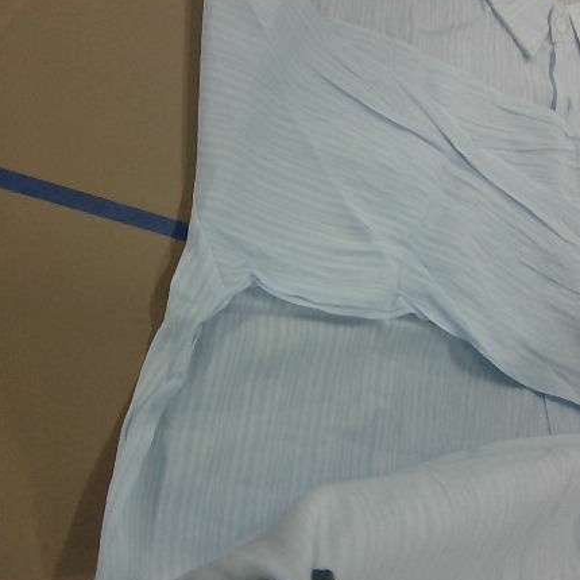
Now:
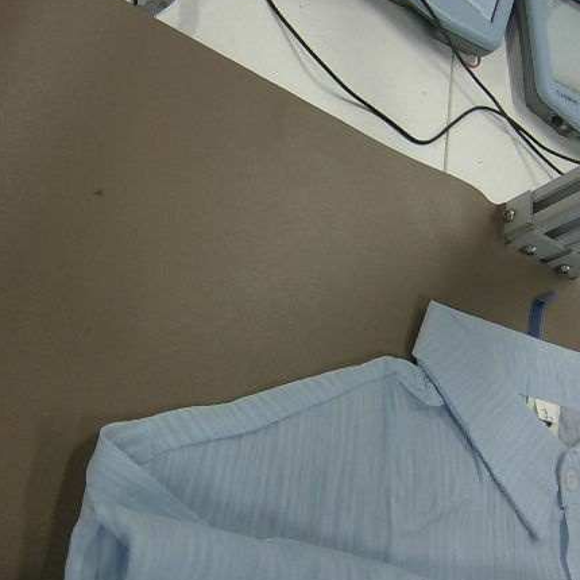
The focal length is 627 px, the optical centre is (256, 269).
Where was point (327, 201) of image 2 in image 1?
out of view
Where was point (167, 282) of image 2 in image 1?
out of view
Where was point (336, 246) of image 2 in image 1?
out of view
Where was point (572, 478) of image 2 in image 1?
[561, 24]
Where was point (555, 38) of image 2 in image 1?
out of view
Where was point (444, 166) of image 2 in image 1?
out of view
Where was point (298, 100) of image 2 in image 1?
out of view
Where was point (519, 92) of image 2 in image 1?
out of view
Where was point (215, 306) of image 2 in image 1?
out of view
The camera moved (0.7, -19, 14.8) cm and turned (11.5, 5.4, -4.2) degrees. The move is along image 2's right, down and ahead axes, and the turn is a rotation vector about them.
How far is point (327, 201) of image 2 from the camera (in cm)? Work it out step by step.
Same point in image 1: out of view, so can't triangulate
Depth ≈ 35.4 cm
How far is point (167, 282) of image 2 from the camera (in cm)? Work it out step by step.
Same point in image 1: out of view, so can't triangulate
Depth ≈ 29.1 cm
